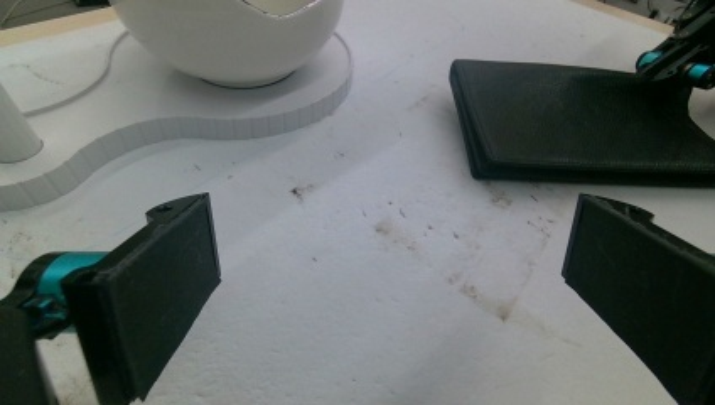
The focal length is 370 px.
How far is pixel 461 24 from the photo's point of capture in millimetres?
404

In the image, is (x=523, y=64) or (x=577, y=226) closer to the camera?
(x=577, y=226)

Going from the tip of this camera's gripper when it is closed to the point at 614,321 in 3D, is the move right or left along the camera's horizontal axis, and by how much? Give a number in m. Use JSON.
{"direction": "right", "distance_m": 0.048}

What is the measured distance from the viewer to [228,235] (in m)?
0.173

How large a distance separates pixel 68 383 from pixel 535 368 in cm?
16.3

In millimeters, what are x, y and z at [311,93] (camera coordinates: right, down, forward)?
(-30, -72, 244)

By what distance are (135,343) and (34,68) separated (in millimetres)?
280

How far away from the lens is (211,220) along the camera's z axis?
94mm

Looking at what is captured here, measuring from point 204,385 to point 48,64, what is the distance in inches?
10.01

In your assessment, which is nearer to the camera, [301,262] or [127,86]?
[301,262]

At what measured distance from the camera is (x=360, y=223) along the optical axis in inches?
7.39

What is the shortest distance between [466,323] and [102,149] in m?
0.202

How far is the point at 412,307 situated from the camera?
0.520 feet

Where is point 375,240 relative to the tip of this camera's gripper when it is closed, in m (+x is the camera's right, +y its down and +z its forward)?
(-0.001, 0.013, 0.069)

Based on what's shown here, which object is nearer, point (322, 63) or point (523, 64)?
point (322, 63)

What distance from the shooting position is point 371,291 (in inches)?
6.37

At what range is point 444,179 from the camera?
0.720ft

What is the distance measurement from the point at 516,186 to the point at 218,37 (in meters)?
0.188

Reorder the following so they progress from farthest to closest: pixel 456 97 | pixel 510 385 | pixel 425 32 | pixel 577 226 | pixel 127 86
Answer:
pixel 425 32 > pixel 456 97 > pixel 127 86 > pixel 510 385 > pixel 577 226

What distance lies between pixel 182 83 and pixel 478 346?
22.6cm

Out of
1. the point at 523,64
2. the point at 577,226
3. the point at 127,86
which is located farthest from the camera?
the point at 523,64

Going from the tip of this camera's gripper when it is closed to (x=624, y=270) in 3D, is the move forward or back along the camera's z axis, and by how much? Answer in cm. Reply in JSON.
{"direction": "back", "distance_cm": 3.3}

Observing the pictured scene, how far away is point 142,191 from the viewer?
0.185 meters

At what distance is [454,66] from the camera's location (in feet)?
0.936

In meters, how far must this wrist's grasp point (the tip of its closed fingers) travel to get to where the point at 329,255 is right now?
0.066

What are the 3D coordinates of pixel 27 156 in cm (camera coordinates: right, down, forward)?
(-16.0, -2.2, 17.6)

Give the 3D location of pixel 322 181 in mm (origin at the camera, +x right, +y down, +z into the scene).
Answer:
(-19, -11, 206)
